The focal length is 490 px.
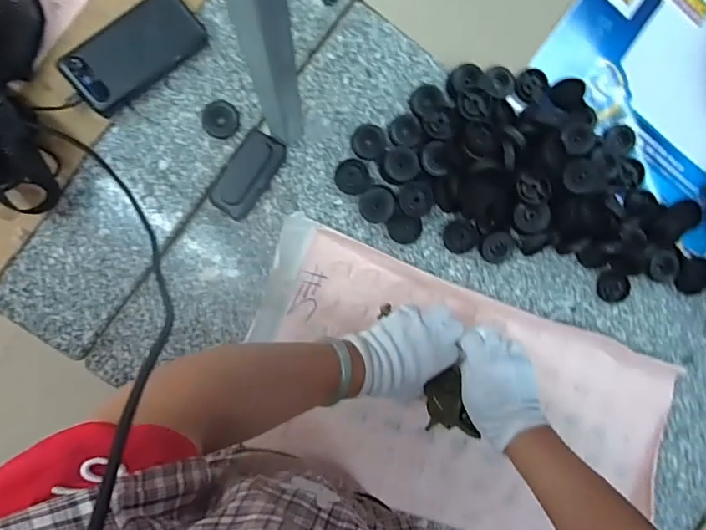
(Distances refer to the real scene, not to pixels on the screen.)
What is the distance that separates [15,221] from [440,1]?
2.167 ft

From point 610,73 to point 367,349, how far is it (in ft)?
1.640

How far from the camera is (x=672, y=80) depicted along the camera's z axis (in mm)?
675

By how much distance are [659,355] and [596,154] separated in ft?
0.975

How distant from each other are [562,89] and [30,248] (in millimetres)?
683

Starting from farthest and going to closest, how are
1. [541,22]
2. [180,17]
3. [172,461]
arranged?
1. [541,22]
2. [180,17]
3. [172,461]

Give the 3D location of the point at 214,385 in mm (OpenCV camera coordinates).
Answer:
(-91, 80, 331)

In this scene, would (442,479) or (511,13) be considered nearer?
(442,479)

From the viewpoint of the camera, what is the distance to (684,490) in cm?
66.0

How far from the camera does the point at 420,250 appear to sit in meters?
0.628

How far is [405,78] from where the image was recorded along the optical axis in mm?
625

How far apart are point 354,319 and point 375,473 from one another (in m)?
0.198

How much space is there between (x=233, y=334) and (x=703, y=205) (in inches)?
25.56

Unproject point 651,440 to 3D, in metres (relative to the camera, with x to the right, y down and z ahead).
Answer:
(0.408, 0.239, 0.646)

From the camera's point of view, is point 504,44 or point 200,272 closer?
point 200,272

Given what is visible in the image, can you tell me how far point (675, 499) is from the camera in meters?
0.661

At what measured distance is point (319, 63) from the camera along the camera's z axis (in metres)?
0.618

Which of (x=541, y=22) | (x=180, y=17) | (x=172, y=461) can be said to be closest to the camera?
(x=172, y=461)

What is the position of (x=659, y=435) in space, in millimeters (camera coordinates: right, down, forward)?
(424, 236, 651)

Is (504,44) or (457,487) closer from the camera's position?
(457,487)

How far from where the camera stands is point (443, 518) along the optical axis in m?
0.633

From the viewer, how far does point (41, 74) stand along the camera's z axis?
57.7cm

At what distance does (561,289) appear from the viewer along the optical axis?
642 millimetres
